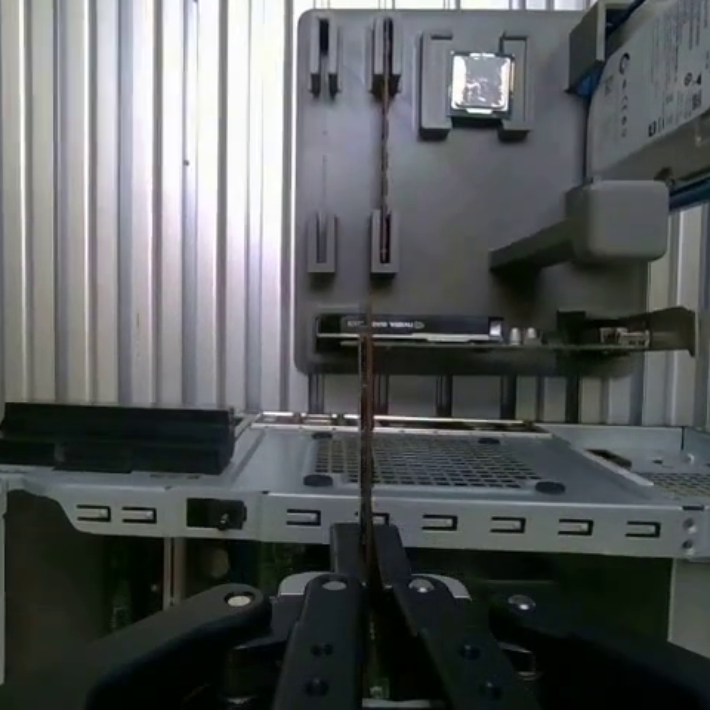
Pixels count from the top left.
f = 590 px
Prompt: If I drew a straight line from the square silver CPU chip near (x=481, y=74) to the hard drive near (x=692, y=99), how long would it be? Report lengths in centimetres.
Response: 11.9

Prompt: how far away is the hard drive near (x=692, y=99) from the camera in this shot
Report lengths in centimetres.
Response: 24.5

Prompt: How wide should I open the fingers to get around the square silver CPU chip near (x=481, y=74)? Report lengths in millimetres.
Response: 35

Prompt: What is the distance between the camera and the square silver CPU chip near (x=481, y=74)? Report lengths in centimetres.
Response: 32.9

